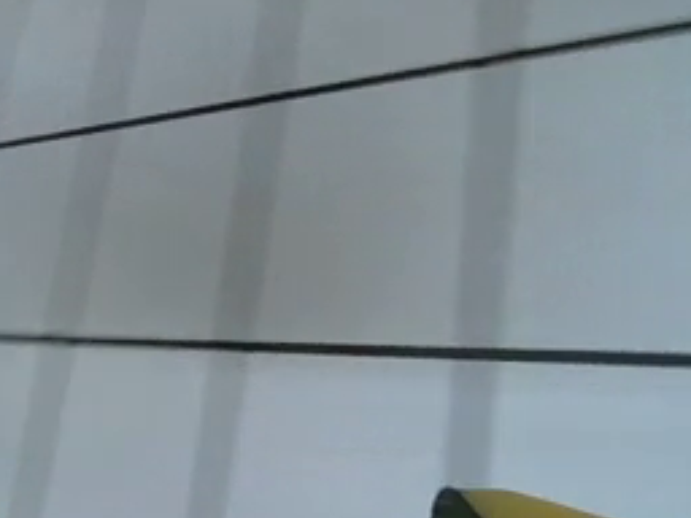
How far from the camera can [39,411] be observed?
1.489 ft

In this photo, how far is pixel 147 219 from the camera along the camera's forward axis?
1.471ft

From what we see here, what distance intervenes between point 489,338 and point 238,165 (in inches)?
5.22

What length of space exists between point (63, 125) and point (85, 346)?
0.389 feet

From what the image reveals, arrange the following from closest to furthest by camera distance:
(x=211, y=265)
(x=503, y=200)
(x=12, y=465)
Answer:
(x=503, y=200) → (x=211, y=265) → (x=12, y=465)

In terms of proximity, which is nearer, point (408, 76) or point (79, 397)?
point (408, 76)

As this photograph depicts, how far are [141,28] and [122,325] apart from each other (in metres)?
0.144

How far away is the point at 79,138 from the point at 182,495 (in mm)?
183

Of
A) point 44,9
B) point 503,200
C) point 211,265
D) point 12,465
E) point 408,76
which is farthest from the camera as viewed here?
point 44,9

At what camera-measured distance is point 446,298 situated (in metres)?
0.356

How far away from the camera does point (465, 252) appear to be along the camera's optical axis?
356 millimetres

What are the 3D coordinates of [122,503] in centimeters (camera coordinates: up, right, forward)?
(-9.4, -8.6, 41.2)

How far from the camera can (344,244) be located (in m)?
0.386

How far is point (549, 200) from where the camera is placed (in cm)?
34.4

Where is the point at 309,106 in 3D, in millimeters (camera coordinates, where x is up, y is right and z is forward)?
(59, -14, 413)

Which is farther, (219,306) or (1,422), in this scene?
(1,422)

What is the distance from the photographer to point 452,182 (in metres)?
0.367

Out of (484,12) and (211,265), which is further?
(211,265)

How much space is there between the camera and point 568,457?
321 mm

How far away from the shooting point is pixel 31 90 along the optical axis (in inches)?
20.77

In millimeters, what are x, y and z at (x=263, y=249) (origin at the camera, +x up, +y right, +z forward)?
(4, -32, 407)

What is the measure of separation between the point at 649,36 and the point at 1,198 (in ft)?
1.038

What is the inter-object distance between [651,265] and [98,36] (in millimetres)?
296
